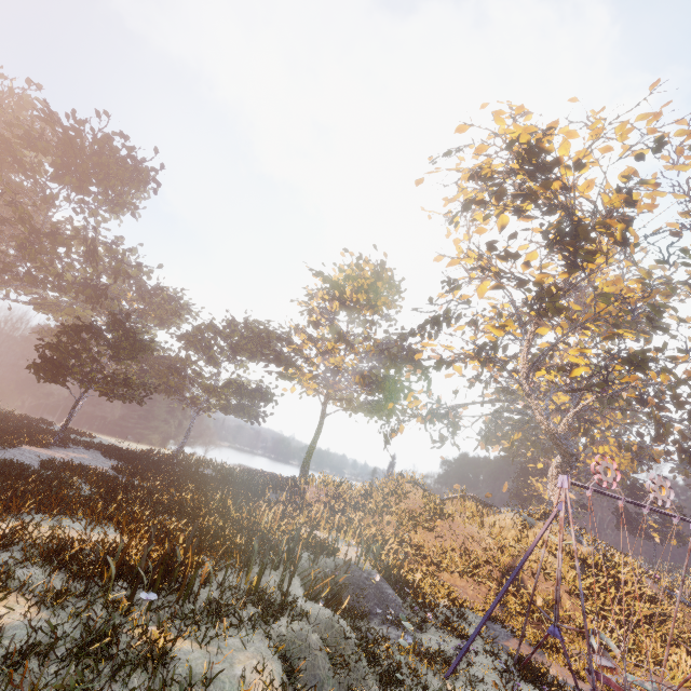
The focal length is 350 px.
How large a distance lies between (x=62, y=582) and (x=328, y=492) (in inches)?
807

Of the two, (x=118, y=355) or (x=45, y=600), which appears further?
(x=118, y=355)

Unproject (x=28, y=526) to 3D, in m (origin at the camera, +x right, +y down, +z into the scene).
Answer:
(-7.55, 4.31, 8.23)

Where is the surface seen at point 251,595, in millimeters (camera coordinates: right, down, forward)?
(-2277, 6025, 8328)

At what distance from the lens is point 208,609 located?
7109 mm

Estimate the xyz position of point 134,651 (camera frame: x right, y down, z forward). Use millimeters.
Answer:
(-3200, 4641, 5238)

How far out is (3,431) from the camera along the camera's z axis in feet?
61.0

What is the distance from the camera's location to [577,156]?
63.6 ft

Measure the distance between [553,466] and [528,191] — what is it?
22.6 m

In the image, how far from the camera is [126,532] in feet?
31.8

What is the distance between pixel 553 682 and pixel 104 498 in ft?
53.6

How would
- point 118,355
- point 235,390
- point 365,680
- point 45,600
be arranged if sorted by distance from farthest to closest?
point 235,390 > point 118,355 > point 365,680 > point 45,600

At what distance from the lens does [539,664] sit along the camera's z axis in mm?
12078

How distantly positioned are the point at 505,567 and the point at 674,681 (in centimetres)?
689

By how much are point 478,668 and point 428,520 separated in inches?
541

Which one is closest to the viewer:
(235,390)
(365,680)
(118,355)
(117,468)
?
(365,680)

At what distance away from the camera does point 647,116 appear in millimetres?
15922

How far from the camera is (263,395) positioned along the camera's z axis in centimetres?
4456

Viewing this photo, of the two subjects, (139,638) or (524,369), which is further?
(524,369)

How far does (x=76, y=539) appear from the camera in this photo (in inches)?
316

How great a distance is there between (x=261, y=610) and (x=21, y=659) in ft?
13.9

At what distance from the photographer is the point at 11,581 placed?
5.95 metres

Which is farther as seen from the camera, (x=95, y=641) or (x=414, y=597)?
(x=414, y=597)
